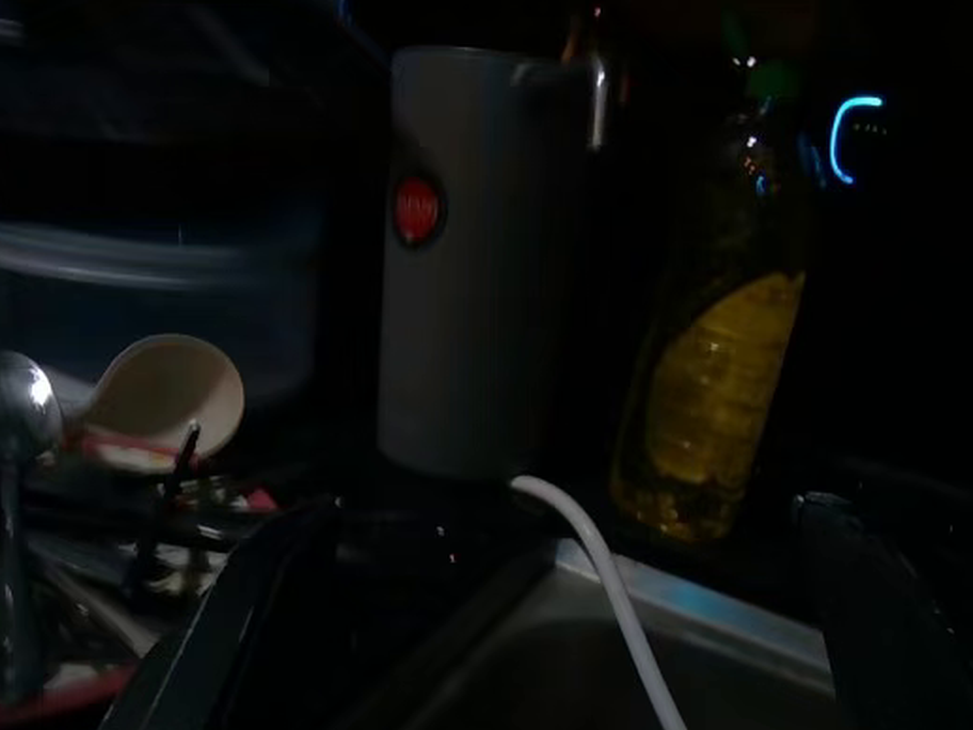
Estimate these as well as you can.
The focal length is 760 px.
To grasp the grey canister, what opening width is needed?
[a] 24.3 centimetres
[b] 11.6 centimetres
[b] 11.6 centimetres
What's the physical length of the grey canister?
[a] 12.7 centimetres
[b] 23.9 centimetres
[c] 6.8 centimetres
[b] 23.9 centimetres
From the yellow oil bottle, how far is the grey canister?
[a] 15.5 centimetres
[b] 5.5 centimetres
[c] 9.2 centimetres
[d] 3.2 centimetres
[a] 15.5 centimetres
